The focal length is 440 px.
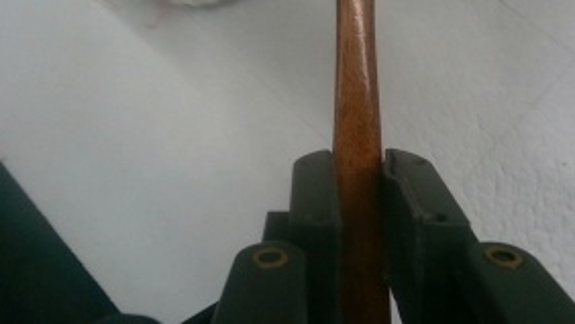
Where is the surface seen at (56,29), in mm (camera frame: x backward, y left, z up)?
(-222, 111, 64)

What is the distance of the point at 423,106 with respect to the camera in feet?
0.576

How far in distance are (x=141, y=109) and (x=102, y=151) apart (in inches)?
1.00

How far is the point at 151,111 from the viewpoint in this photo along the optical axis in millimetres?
202

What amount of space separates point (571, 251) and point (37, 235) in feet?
0.901

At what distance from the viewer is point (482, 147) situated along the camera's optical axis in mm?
168

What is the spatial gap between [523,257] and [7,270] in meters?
0.286

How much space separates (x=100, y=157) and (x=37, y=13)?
3.37 inches

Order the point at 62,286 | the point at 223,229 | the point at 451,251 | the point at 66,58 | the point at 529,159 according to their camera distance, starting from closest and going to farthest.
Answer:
the point at 451,251 < the point at 529,159 < the point at 223,229 < the point at 66,58 < the point at 62,286

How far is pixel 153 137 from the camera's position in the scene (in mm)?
199

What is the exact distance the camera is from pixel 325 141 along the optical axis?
7.16 inches

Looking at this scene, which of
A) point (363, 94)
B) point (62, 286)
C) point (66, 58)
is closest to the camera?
point (363, 94)

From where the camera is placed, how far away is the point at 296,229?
0.245 ft

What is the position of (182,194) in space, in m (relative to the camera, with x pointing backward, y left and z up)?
(-0.191, 0.044, -0.014)

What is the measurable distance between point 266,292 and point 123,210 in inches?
5.81

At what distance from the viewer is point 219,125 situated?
0.193 metres

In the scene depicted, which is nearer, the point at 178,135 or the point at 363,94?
the point at 363,94

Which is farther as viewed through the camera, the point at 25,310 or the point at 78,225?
the point at 25,310

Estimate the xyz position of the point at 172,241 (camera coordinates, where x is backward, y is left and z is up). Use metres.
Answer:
(-0.187, 0.047, -0.033)

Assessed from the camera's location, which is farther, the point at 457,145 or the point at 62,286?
the point at 62,286

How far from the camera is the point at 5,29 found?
0.228 meters

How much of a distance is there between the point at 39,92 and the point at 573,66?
0.768 ft

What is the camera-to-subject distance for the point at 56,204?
20.2cm
